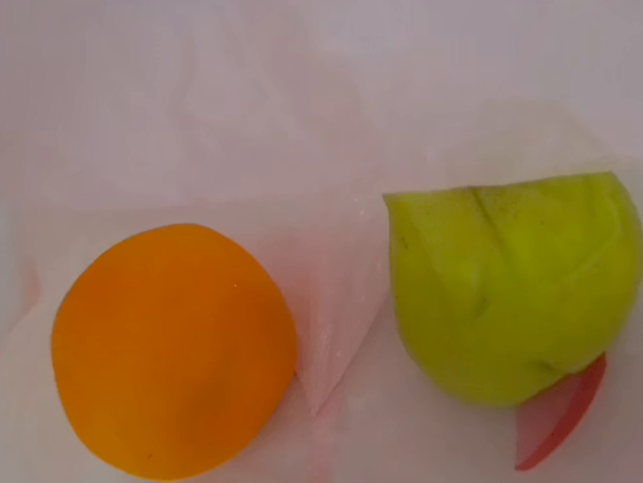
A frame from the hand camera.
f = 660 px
### Could you estimate how far the orange is from the camera? A rough figure will do.
7 in.

### Determine whether the fruit at 515,264 is narrower than 4 in.
Yes.

### In this picture, how far from the camera is the fruit at 515,264? A rough figure will do.
6 in.

